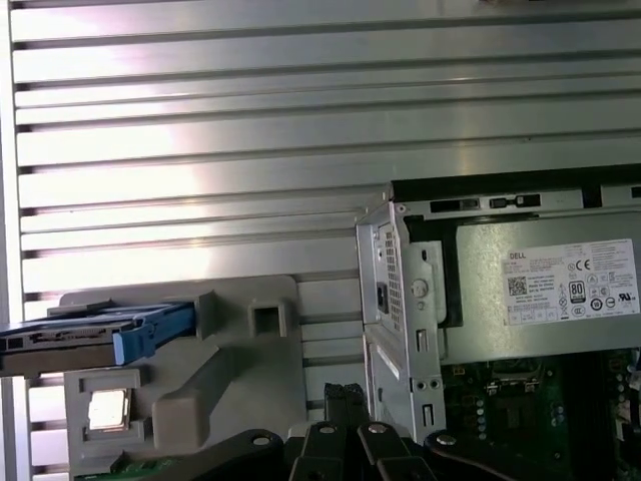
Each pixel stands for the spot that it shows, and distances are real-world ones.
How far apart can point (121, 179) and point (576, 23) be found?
46.9 cm

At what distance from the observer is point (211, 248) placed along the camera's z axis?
1.215 feet

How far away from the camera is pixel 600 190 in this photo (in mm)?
212

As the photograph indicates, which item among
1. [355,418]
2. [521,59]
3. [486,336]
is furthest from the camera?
[521,59]

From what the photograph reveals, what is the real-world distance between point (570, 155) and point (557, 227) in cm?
21.4

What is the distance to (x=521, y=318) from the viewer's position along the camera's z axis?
218 millimetres

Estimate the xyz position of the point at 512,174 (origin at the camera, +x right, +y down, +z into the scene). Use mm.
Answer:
(102, -37, 209)

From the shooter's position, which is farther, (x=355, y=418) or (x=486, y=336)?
(x=486, y=336)

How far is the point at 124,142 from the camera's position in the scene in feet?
1.22

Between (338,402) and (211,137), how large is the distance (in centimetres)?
29.9

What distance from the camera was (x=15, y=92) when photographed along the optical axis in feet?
1.22

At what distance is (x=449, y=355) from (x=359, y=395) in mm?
85

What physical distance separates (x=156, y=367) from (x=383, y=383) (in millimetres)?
210

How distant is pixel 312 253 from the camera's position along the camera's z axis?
1.224 feet

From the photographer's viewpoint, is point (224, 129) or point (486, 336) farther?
point (224, 129)

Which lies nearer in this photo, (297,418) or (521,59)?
(297,418)

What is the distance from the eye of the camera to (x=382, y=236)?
32.4 centimetres

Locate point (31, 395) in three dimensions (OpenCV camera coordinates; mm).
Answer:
(-267, 139, 361)

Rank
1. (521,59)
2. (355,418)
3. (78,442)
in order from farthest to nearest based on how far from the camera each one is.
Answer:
(521,59), (78,442), (355,418)

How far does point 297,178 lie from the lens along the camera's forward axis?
375mm

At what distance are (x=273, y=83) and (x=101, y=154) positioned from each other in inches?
6.94

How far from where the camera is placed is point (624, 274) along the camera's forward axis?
22.1 centimetres

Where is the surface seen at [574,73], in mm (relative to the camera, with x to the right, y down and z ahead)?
(251, -169, 387)
